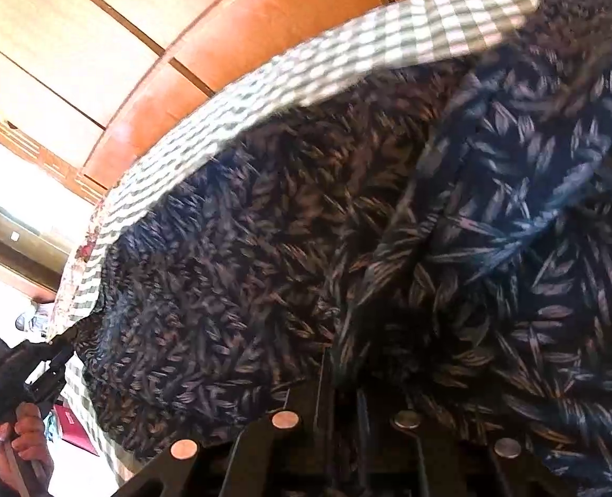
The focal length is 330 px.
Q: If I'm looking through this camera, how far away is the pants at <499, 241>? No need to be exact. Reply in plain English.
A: About 104 mm from the camera.
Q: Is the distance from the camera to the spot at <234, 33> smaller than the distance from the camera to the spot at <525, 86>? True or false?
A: false
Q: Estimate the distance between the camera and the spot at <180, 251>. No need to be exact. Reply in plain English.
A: The spot at <180, 251> sits about 267 mm away.
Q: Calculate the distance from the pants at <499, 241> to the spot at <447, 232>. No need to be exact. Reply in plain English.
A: I get 20 mm.
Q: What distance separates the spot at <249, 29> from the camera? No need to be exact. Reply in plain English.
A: 449 mm from the camera.
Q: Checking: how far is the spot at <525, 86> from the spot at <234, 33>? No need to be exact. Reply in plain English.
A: I get 508 mm.
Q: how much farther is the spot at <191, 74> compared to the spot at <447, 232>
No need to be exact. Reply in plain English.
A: By about 449 mm.
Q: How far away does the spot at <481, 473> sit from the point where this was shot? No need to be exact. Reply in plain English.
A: I'd estimate 53 mm.
